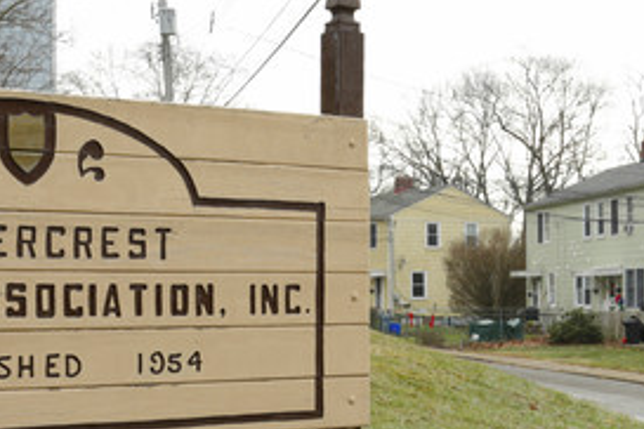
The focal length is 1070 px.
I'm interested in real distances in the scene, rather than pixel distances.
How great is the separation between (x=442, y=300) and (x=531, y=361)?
21.0 metres

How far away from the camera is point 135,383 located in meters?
3.58

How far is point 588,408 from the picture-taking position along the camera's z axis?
44.6 feet

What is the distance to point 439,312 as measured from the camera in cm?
5262

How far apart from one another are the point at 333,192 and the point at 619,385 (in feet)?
73.3

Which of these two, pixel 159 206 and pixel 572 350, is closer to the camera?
pixel 159 206

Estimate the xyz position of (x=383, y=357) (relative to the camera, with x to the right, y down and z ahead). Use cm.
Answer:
(79, 185, 1384)

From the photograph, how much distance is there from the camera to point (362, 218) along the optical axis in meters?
4.14

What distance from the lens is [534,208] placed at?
1802 inches

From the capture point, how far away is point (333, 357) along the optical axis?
13.0 feet

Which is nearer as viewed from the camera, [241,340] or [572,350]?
[241,340]

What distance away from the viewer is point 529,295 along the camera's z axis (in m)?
47.0

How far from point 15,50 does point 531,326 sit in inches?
1179

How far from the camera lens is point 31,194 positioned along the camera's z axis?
3472mm

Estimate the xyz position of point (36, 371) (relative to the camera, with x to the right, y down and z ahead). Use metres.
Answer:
(-0.93, 0.51, 3.43)

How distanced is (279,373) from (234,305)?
302 millimetres

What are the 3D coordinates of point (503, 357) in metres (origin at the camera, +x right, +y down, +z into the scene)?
(5.76, 4.54, 34.02)

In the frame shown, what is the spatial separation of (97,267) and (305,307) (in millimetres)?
798

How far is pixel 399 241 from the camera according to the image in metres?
52.6

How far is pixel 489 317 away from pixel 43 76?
30.2 metres

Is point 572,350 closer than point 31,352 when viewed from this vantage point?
No
